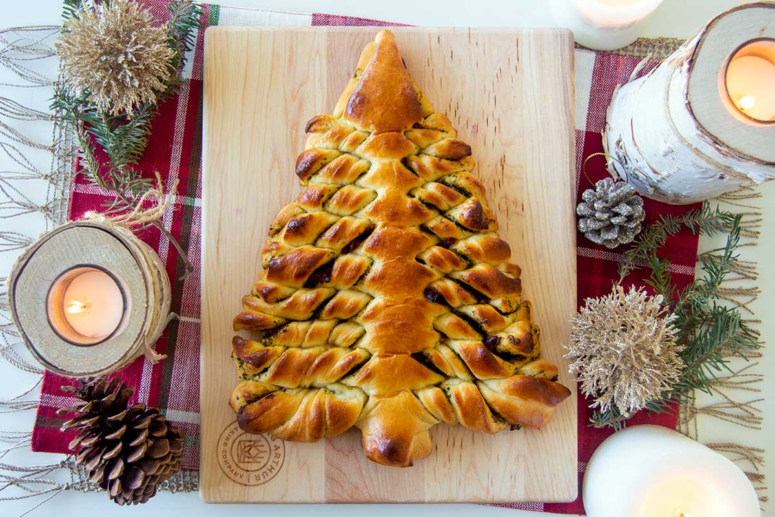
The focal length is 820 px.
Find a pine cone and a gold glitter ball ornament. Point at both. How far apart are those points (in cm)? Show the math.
Pine cone: pixel (121, 441), depth ≈ 64.5 cm
Gold glitter ball ornament: pixel (624, 349), depth ≈ 64.7 cm
Offset in the image plane ≈ 40.1 cm
Depth offset = 64.7 − 64.5 = 0.2 cm
Straight-line distance = √(offset in the image plane² + depth offset²) = √(40.1² + 0.2²) = 40.1 cm
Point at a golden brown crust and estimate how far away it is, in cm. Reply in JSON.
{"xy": [388, 285], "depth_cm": 64.5}
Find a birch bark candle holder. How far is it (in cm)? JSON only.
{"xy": [89, 298], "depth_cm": 64.3}
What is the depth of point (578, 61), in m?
0.75
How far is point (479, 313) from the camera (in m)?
0.65
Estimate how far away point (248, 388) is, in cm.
66.0
